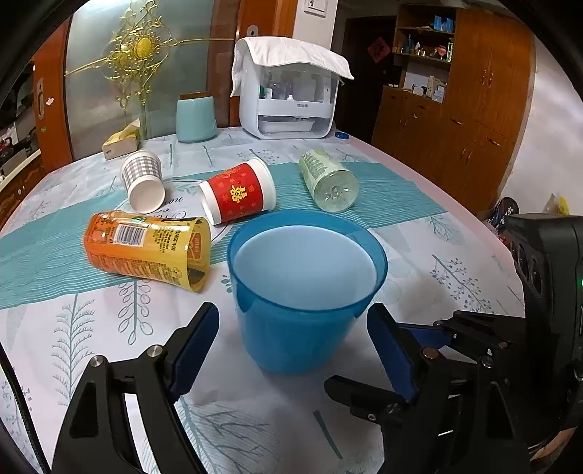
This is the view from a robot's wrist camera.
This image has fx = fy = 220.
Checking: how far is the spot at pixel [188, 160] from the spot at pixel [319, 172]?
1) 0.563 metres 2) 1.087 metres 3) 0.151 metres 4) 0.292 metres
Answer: 4
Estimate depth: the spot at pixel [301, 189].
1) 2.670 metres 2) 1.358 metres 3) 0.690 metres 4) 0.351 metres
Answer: 4
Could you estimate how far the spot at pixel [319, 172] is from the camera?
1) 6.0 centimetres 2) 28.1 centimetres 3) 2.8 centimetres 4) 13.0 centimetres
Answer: 2
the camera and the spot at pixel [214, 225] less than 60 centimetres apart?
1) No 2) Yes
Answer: 2
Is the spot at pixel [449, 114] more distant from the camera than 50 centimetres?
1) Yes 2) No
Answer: 1
